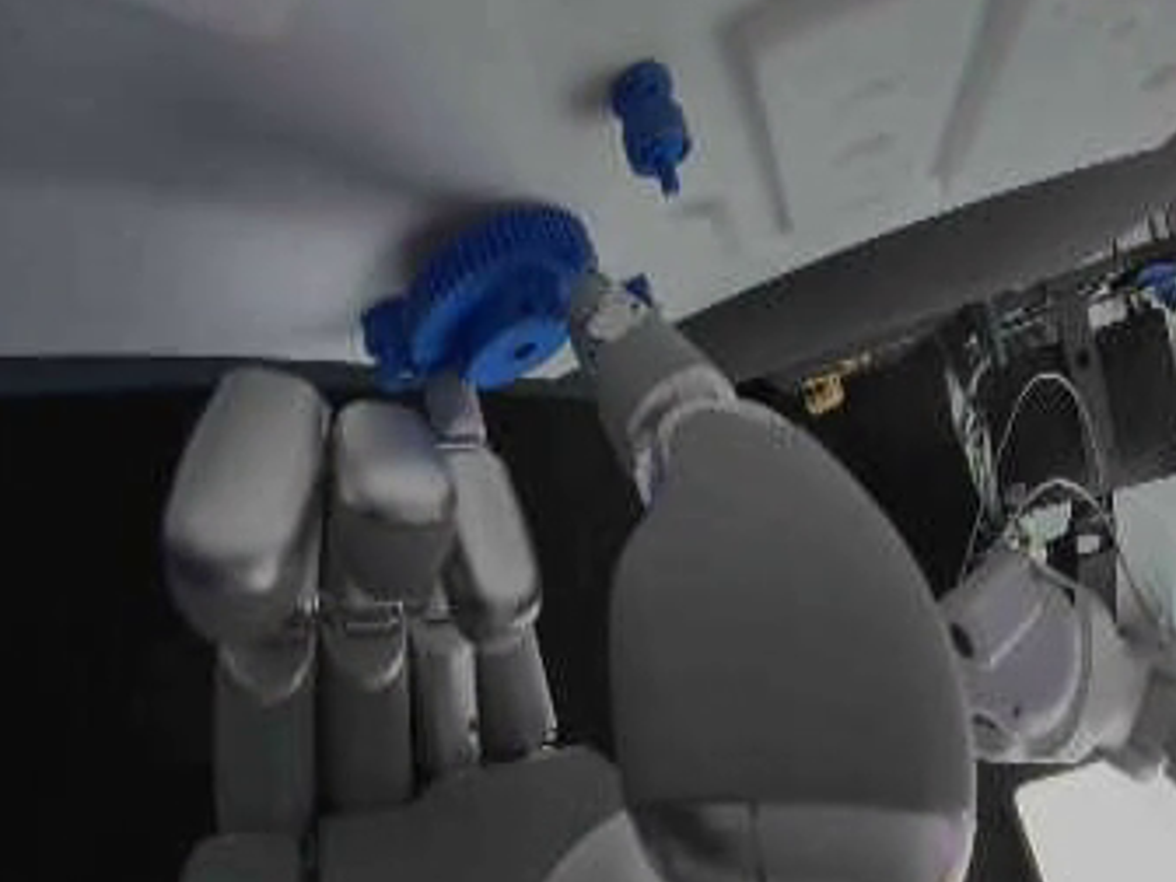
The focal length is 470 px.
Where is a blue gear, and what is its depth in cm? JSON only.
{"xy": [491, 306], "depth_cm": 12.3}
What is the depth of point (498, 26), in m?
0.065
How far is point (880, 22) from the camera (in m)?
0.065
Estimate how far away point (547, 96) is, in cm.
8.3
